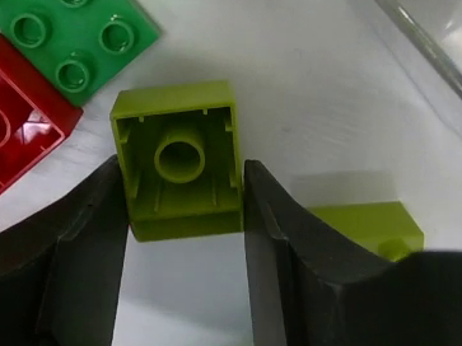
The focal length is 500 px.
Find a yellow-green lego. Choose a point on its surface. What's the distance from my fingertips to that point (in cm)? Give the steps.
Where the fingertips would meet: pixel (186, 170), depth ≈ 14.9 cm
Yellow-green lego: pixel (173, 131), depth ≈ 12.8 cm
Forward = object depth - fingertip depth = 12.8 - 14.9 = -2.1 cm
Right of the fingertips ≈ -0.2 cm
Down from the fingertips ≈ -1.2 cm
Total distance = √(forward² + right² + down²) = √((-2.1)² + (-0.2)² + (-1.2)²) = 2.4 cm
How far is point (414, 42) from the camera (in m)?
0.144
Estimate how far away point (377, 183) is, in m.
0.159
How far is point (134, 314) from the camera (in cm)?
17.5
